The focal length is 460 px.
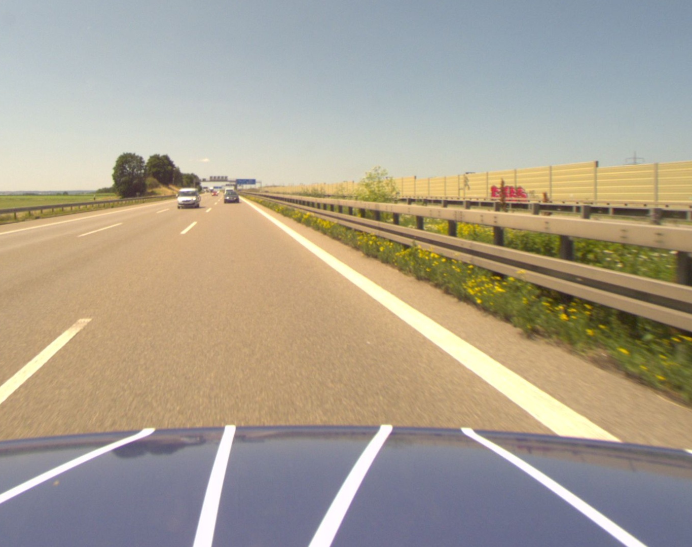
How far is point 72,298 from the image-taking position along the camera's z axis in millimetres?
6725

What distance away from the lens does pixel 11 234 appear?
1648cm

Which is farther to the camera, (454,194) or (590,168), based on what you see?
(454,194)

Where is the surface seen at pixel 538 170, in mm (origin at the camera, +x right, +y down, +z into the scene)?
(16771, -9798, 47149)

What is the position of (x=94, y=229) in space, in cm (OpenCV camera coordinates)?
(-1108, -172, 1843)

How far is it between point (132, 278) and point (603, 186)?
130ft

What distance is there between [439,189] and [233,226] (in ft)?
166

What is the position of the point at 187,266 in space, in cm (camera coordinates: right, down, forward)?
(-349, -8, 969)

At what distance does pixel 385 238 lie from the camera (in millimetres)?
10415

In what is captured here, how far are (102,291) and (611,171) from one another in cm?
4030

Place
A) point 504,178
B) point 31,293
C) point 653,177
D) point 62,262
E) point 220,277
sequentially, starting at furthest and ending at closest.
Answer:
point 504,178
point 653,177
point 62,262
point 220,277
point 31,293

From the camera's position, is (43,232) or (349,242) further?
(43,232)

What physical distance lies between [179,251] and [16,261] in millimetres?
4142

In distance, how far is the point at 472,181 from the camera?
5815 centimetres

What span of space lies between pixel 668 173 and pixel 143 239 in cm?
3411

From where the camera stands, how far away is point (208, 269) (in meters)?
9.40

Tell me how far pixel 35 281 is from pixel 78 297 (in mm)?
2011

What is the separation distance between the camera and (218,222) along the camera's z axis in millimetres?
22239

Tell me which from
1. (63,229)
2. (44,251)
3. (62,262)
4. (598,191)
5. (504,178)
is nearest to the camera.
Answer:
(62,262)

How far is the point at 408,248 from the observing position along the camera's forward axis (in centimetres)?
905

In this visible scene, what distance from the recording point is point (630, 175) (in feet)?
124

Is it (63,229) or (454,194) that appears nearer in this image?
(63,229)

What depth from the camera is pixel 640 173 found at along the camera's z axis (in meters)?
37.1
